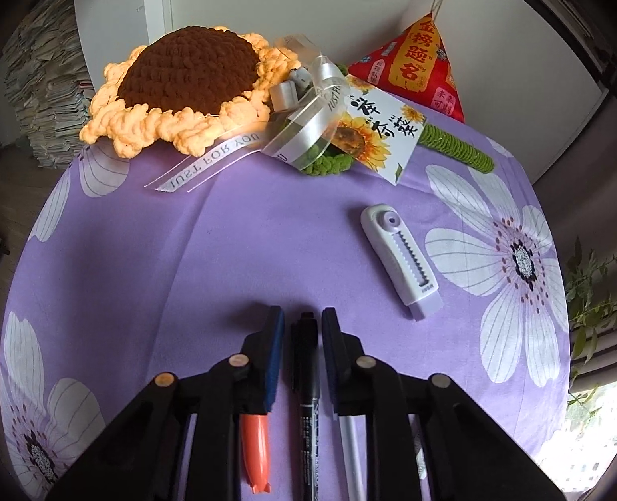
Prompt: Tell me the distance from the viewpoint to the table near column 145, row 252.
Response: 5.0 inches.

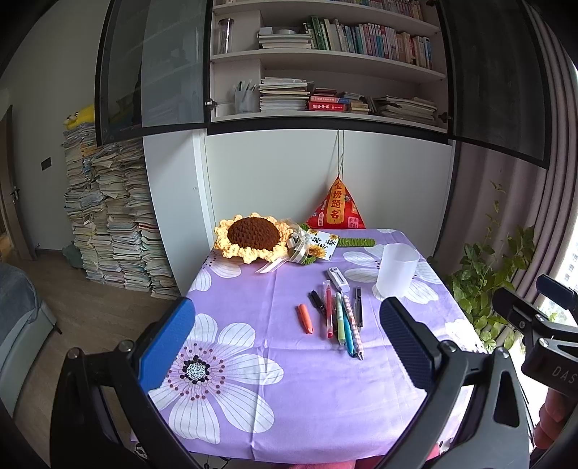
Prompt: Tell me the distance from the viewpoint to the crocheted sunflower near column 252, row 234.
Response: 20.5 inches.

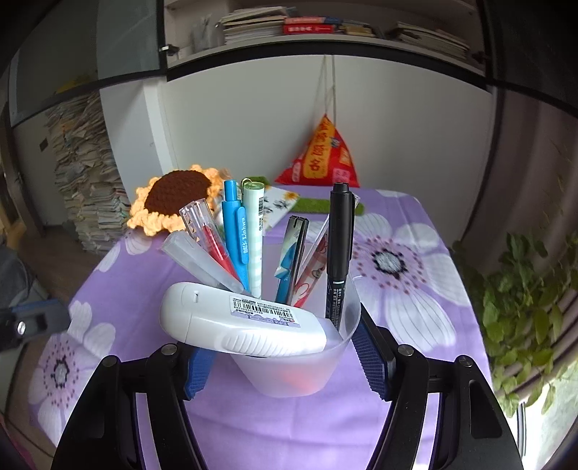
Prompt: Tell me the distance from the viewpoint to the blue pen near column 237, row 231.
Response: 4.3 inches.

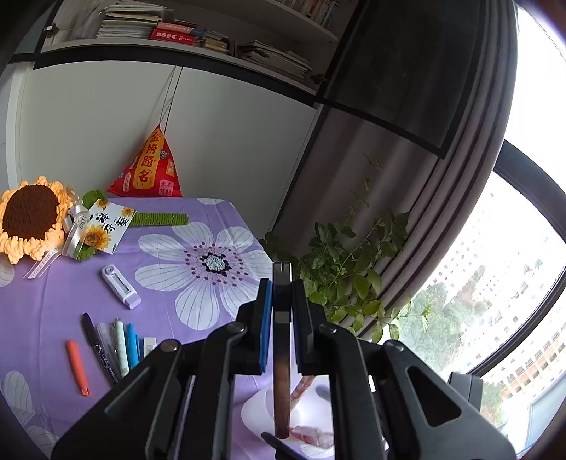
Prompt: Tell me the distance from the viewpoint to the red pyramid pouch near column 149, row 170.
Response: 16.7 inches.

